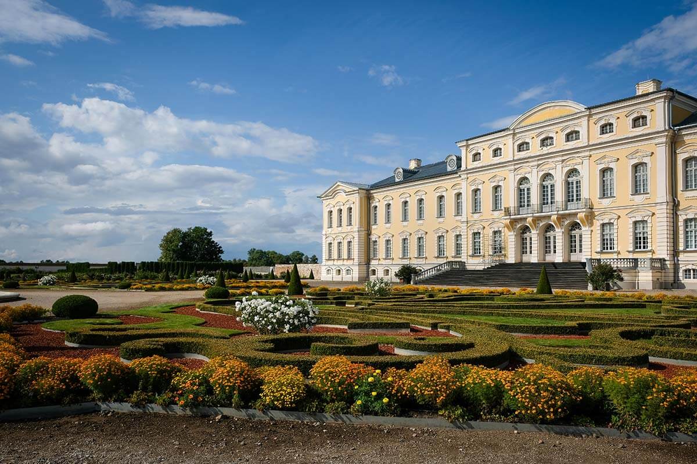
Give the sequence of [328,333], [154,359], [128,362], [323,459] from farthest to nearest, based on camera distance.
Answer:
[328,333], [128,362], [154,359], [323,459]

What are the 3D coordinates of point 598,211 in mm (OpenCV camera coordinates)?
(16044, -1286, 33625)

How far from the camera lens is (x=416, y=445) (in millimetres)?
5637

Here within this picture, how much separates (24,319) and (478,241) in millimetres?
32694

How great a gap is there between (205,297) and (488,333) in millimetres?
14219

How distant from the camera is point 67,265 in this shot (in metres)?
64.8

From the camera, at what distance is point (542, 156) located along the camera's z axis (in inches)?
1438

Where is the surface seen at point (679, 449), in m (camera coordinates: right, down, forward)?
(3.48, 2.29, 5.51)

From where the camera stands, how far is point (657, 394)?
582cm

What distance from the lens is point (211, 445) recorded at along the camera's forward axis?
18.6ft

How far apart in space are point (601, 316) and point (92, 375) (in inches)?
481

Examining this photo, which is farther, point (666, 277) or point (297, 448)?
point (666, 277)

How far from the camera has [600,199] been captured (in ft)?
110

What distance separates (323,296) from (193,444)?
54.7 ft

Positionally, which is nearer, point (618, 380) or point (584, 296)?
point (618, 380)

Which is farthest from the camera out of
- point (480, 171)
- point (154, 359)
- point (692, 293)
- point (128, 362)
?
point (480, 171)

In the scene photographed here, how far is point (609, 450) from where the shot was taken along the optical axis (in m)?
5.50

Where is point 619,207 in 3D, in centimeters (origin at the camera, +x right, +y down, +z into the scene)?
(1685, -154, 3259)

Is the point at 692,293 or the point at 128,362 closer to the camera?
the point at 128,362

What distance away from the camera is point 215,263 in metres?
61.8

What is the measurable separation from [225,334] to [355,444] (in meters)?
6.15

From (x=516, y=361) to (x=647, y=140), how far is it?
27.5m

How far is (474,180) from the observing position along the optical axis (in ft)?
135
